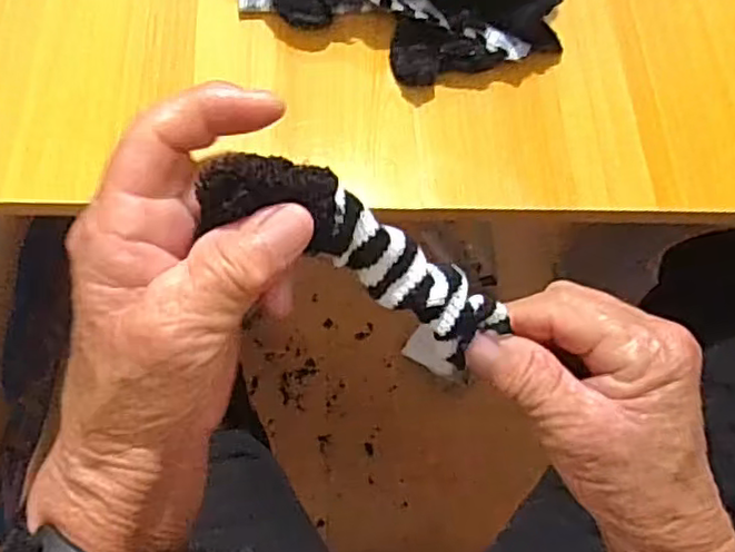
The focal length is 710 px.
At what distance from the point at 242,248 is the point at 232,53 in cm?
26.9

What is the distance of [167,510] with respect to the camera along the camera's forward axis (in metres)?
0.246

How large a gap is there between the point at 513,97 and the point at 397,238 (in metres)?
0.236

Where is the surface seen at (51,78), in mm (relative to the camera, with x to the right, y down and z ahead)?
(-195, -122, 426)

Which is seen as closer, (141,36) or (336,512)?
(141,36)

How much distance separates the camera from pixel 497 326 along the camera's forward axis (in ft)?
0.919

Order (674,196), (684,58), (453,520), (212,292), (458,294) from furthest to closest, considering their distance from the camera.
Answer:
(453,520) > (684,58) > (674,196) > (458,294) > (212,292)

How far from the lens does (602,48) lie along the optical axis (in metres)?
0.475

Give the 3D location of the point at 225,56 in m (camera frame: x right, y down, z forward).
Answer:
(-0.091, -0.140, 0.448)

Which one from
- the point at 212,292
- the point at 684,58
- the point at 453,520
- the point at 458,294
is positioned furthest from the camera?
the point at 453,520

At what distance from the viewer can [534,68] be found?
457 millimetres

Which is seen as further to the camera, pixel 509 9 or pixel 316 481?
pixel 316 481

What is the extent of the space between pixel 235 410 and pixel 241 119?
36.5 cm

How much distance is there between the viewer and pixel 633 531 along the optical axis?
266 mm

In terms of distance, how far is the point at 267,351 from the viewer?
87.0 cm

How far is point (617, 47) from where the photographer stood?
47.5cm

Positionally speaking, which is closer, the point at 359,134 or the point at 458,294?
the point at 458,294

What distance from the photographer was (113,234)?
0.215 metres

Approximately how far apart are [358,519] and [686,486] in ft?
1.969

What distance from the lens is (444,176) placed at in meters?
0.426

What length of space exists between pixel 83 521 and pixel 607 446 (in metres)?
0.182

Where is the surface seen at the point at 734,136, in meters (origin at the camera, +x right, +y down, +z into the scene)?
(0.224, -0.085, 0.451)

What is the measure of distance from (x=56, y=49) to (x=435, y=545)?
24.51 inches
